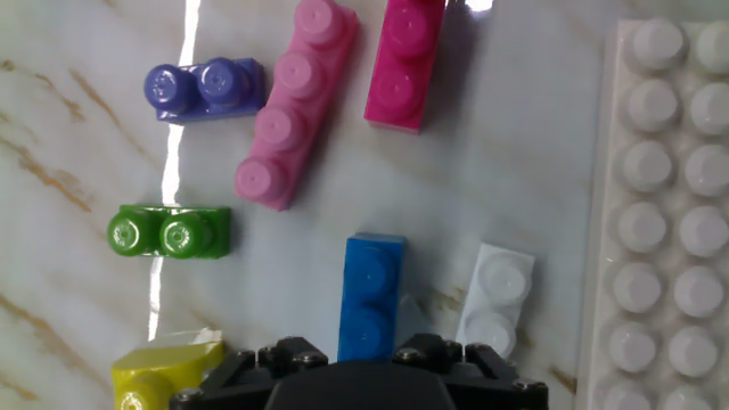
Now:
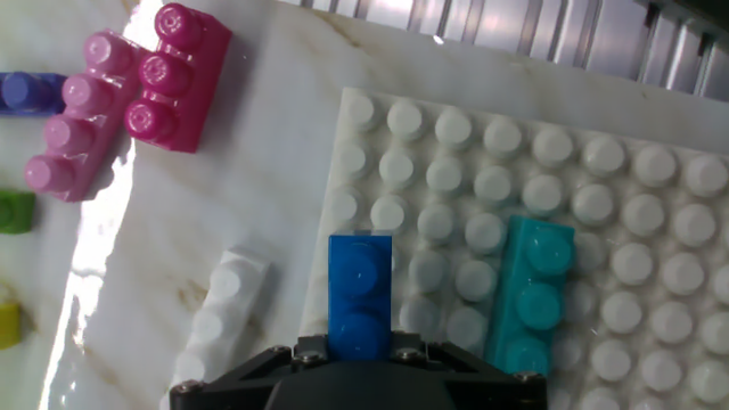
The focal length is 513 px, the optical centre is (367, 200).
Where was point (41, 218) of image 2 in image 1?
[241, 237]
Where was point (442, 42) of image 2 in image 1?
out of view
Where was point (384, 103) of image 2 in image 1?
[687, 30]
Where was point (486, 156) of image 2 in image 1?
out of view
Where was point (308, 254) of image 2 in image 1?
[576, 238]
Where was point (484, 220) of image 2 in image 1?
out of view
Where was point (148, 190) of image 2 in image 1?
[368, 186]
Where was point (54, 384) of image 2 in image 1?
out of view
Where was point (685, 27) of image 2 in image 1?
out of view
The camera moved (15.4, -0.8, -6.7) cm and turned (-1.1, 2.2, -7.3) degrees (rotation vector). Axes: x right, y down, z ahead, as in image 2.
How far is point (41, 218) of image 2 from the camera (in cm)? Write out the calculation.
Match in image 1: (241, 237)
Lens distortion: small
Corrected for the turn = (241, 237) rotated by (1.1, -2.2, 7.3) degrees = (217, 210)
Disparity in x = 217 - 41 = 176 px
Pixels from centre = 217 - 367 = -150 px
Depth = (focal length * move right - pixels from centre * move ahead) / disparity = (513 * 15.4 - (-150) * (-6.7)) / 176 = (7900.2 - 1005) / 176 = 6895.2 / 176 = 39.2 cm
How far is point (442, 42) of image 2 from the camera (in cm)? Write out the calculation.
Match in image 1: out of view, so can't triangulate
Depth by eye: about 36.9 cm
